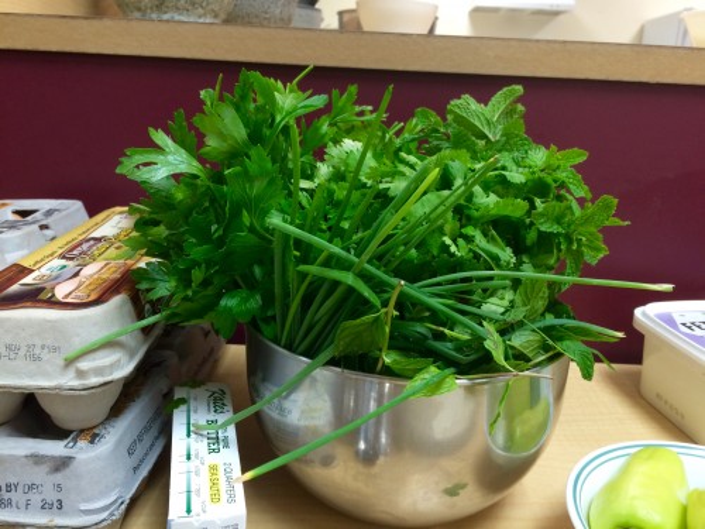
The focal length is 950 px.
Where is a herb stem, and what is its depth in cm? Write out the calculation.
Position in the image: (546, 278)
Edges: (416, 284), (673, 287)
Span in pixels = sqrt((673 - 416)^2 + (287 - 284)^2) = 257 px
Real span ≈ 17.0 cm
Distance = focal length * real span / span in pixels = 950 * 17.0 / 257 = 62.8 cm
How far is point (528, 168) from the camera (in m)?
0.727
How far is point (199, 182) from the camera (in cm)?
68.9
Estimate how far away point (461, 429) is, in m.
0.662
